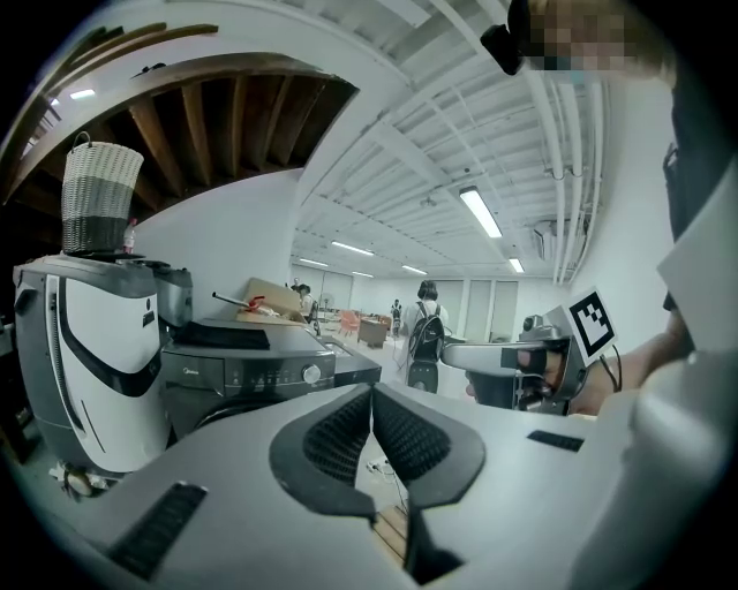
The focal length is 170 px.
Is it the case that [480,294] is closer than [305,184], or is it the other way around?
[305,184]

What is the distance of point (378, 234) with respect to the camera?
12.513ft

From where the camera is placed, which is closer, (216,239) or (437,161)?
(216,239)

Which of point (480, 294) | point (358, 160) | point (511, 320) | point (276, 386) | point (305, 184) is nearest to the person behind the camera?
point (276, 386)

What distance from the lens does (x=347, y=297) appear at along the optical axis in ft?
20.266

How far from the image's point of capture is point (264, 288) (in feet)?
5.469

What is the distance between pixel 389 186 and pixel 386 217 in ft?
3.058

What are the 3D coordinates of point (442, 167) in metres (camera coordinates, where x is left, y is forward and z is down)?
(-0.808, 1.583, -1.428)

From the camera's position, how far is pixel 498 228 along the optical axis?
1.938 m

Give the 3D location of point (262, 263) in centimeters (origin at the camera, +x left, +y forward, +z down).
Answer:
(116.6, 172.0, -36.7)

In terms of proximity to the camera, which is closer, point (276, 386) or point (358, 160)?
point (276, 386)

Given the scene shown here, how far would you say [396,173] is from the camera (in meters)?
1.845

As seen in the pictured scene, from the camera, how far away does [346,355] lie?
5.009 feet

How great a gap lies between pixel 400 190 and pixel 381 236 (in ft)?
5.807

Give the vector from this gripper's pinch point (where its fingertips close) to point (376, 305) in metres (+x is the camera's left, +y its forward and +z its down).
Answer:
(-0.247, 5.764, 0.261)

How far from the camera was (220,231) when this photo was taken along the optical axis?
136.2cm

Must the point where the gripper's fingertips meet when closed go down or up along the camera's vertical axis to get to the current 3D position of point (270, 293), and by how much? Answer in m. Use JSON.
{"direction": "up", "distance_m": 0.090}

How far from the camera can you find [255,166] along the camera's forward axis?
1.371m

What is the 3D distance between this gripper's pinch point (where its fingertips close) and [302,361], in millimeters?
545

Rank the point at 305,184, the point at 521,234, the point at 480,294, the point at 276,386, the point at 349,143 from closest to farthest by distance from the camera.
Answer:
the point at 276,386 < the point at 349,143 < the point at 305,184 < the point at 521,234 < the point at 480,294

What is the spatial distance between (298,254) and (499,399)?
6.012 meters

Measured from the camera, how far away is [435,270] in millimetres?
5285

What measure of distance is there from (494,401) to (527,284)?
5800 mm

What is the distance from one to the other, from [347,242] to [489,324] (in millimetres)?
4867

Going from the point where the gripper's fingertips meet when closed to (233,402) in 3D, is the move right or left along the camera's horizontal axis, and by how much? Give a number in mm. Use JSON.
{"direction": "left", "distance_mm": 437}

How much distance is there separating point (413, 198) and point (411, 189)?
236mm

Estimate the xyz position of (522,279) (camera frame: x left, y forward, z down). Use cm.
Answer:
(-447.0, 409.0, -50.4)
